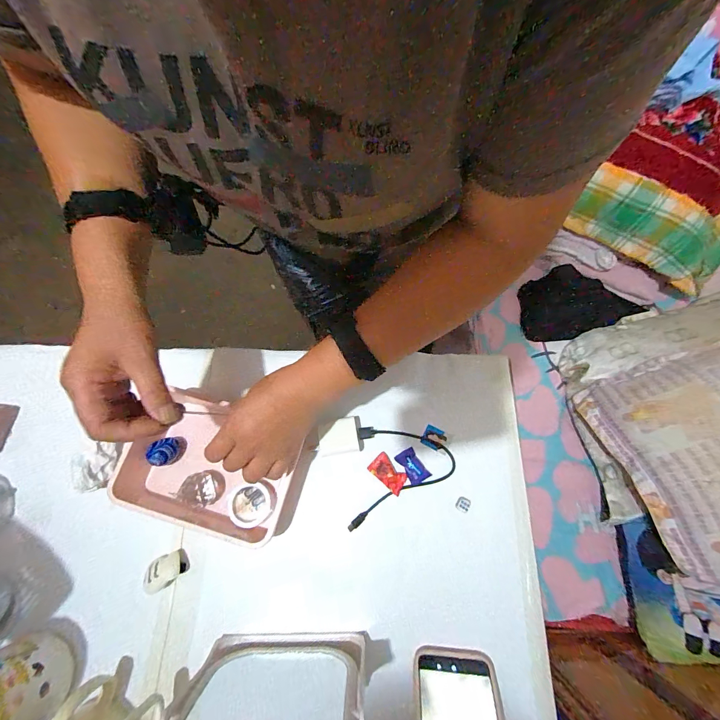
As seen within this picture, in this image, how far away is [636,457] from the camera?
57.7cm

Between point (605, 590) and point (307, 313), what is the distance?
2.388 feet

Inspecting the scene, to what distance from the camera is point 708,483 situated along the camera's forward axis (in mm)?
513

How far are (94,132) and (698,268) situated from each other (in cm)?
109.9

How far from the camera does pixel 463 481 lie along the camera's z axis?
0.429 m

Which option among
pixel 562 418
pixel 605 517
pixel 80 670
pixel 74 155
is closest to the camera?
pixel 74 155

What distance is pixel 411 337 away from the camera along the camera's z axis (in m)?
0.326

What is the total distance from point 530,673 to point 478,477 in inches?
7.80

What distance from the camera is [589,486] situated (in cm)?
68.4

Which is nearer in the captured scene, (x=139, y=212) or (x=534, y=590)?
(x=139, y=212)

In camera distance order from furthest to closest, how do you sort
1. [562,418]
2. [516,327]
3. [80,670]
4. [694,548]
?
[516,327] → [562,418] → [694,548] → [80,670]

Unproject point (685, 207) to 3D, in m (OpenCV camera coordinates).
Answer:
(0.652, -0.305, 0.692)

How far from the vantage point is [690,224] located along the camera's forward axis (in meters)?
0.711

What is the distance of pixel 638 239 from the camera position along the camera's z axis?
0.752 m

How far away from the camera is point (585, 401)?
0.680 meters

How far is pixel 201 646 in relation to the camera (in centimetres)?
38.9

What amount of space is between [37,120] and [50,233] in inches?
16.92

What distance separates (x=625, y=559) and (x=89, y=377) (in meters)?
0.836

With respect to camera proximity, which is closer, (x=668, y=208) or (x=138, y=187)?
(x=138, y=187)

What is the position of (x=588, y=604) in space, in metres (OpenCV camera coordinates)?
(0.400, 0.427, 0.605)

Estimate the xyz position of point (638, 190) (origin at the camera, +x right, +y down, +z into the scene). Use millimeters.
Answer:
(566, -345, 702)

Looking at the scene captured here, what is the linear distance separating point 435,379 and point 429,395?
0.024m

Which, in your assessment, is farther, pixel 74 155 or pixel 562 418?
pixel 562 418
